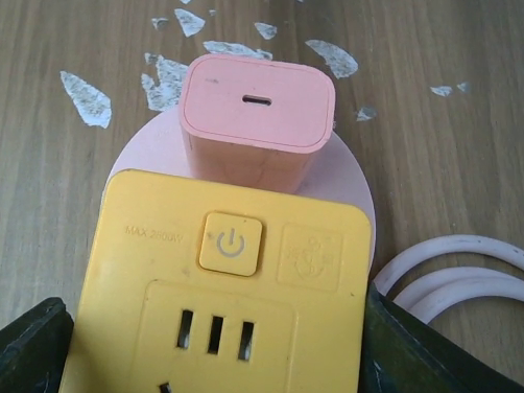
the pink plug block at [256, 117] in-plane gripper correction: right: 12 mm and up: 37 mm
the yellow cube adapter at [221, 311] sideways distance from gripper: right: 2 mm
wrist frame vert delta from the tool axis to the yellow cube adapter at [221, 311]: up: 11 mm
